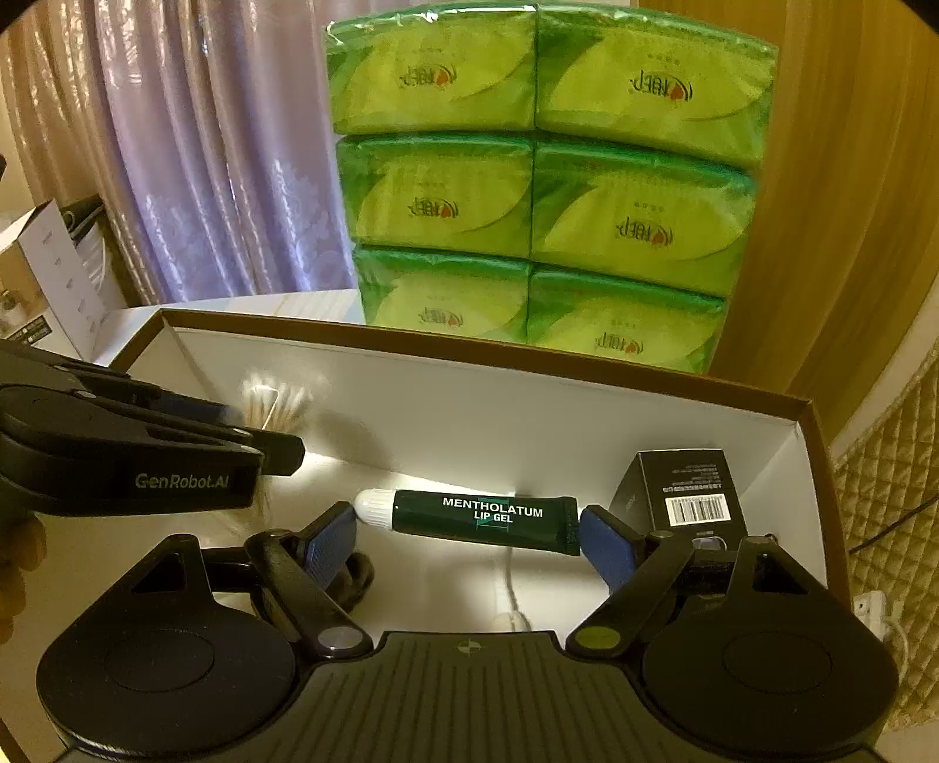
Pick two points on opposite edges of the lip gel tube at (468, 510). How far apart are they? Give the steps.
Real size ≈ 1.6 cm
Opposite edges: (464, 542), (471, 493)
Size in pixels = √((471 − 464)² + (542 − 493)²) = 49 px
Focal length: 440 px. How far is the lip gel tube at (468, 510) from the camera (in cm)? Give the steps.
Distance from the camera = focal length × real size / size in pixels = 440 × 1.6 / 49 = 14.4 cm
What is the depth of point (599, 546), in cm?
11.5
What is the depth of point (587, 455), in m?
0.20
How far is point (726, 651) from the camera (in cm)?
4.8
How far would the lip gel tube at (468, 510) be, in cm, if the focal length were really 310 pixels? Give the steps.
Distance from the camera = focal length × real size / size in pixels = 310 × 1.6 / 49 = 10.1 cm
